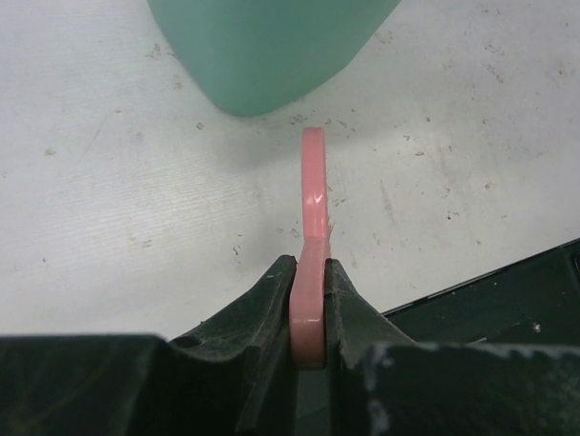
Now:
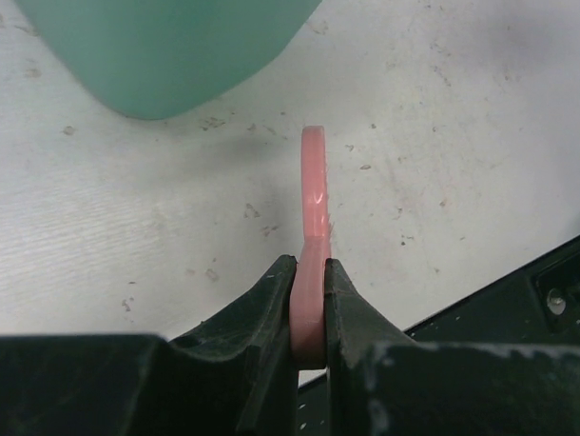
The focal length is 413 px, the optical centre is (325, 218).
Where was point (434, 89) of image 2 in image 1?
[485, 86]
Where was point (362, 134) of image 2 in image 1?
[418, 126]
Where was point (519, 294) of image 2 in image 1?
[557, 268]
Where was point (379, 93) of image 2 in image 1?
[435, 91]
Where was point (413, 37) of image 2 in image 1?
[468, 40]
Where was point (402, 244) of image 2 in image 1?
[448, 218]
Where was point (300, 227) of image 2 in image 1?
[363, 201]
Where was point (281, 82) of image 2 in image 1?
[352, 85]
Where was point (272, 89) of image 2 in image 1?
[345, 90]
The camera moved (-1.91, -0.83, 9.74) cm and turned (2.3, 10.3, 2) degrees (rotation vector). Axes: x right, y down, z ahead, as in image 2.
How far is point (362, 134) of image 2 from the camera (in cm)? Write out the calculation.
Match in image 1: (418, 126)
Lens distortion: small
Without the rotation = (418, 126) rotated by (-2.3, -10.3, -2) degrees = (339, 143)
Disparity in x = 339 - 362 = -23 px
Pixels from centre = 339 - 325 = 14 px
Depth = (focal length * move right - pixels from centre * move ahead) / disparity = (413 * (-1.91) - 14 * 9.74) / (-23) = (-788.83 - 136.36) / (-23) = -925.19 / (-23) = 40.2 cm
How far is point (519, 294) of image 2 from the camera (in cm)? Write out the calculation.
Match in image 1: (557, 268)
Lens distortion: small
Without the rotation = (557, 268) rotated by (-2.3, -10.3, -2) degrees = (470, 274)
Disparity in x = 470 - 519 = -49 px
Pixels from centre = 470 - 325 = 145 px
Depth = (focal length * move right - pixels from centre * move ahead) / disparity = (413 * (-1.91) - 145 * 9.74) / (-49) = (-788.83 - 1412.3) / (-49) = -2201.13 / (-49) = 44.9 cm
